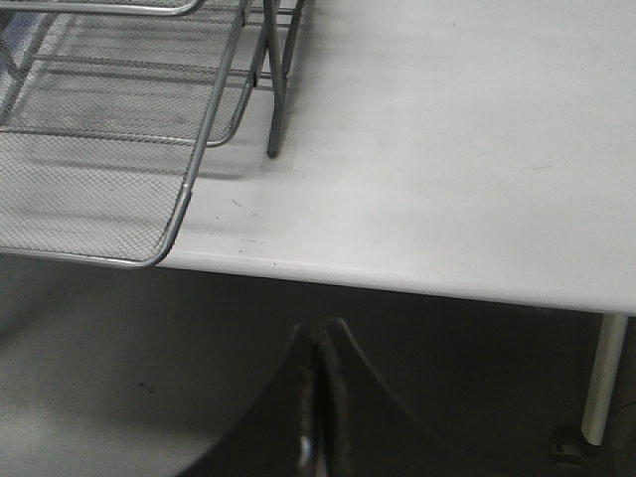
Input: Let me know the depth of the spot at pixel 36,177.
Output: It's about 469 mm away.
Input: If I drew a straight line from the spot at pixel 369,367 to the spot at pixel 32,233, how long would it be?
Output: I get 436 mm.
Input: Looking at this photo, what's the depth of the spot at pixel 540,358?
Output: Around 1029 mm.
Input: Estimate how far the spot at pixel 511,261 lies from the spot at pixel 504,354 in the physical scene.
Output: My estimate is 722 mm.
